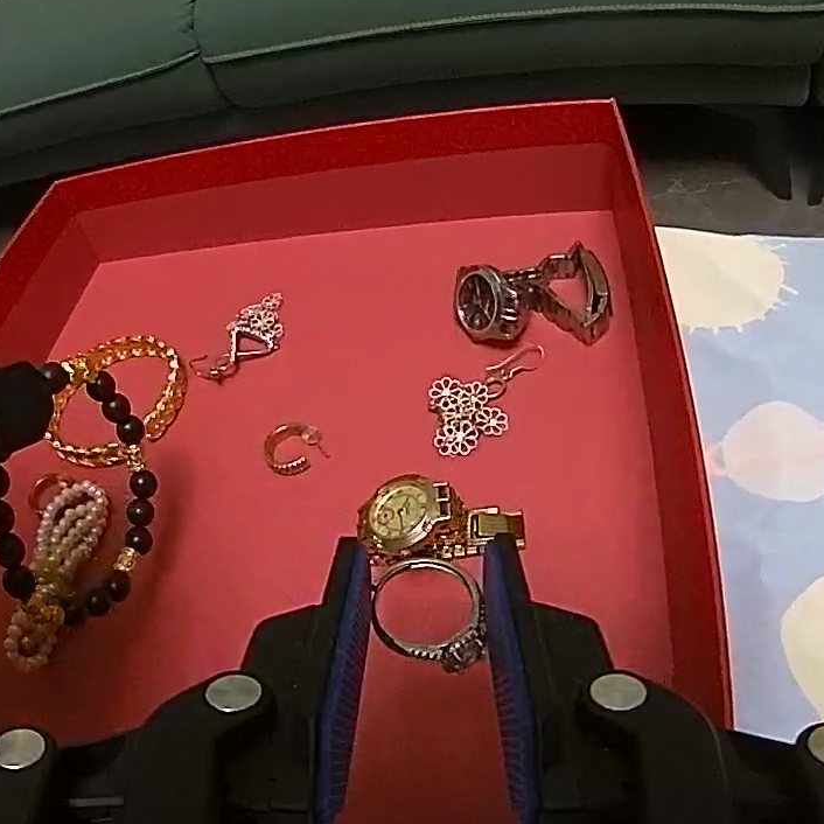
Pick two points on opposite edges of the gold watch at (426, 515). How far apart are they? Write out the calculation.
True size ~ 3.9 cm
Opposite edges: (359, 521), (504, 510)
Size in pixels = sqrt((504 - 359)**2 + (521 - 510)**2) = 145 px
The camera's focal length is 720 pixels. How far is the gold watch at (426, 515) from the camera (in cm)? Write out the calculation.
Depth = focal length * true size / size in pixels = 720 * 3.9 / 145 = 19.4 cm
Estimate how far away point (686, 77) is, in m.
0.695
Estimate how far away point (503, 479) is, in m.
0.200
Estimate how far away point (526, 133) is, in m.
0.250
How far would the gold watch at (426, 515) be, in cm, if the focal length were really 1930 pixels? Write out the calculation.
Depth = focal length * true size / size in pixels = 1930 * 3.9 / 145 = 51.9 cm
